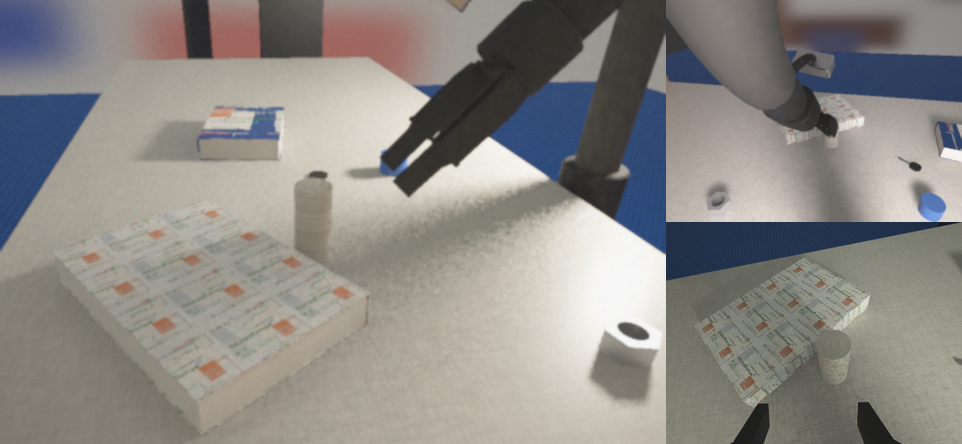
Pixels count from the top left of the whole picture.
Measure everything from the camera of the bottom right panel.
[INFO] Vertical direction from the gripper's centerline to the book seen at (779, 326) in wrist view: up
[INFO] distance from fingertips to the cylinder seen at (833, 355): 0.065 m
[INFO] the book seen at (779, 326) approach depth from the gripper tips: 0.146 m
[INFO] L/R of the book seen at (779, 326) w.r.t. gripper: left
